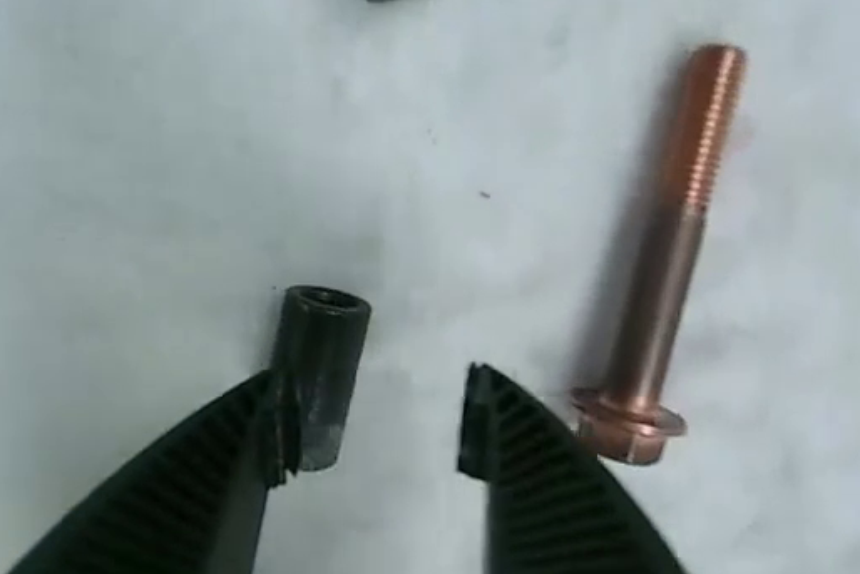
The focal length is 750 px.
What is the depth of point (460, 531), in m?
0.15
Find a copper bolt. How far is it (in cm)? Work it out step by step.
Location: (666, 263)
Edge pixels: (620, 460), (688, 56)
Span in pixels = sqrt((688 - 620)^2 + (460 - 56)^2) = 410 px
Actual span ≈ 7.0 cm
Distance from the camera = focal length * actual span / span in pixels = 750 * 7.0 / 410 = 12.8 cm
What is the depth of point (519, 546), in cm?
9.2
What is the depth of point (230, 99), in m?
0.15
